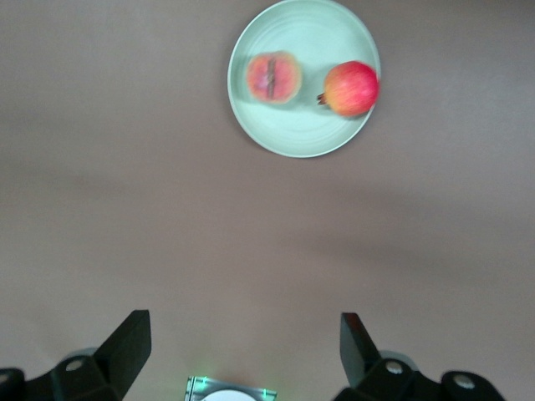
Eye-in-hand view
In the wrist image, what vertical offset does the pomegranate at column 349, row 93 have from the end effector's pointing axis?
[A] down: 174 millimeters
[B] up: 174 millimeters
B
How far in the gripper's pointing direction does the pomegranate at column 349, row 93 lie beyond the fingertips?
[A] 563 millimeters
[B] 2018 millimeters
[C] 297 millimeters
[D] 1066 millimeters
C
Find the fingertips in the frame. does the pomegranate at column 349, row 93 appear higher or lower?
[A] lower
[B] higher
B
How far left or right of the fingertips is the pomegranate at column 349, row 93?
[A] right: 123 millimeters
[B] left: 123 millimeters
A
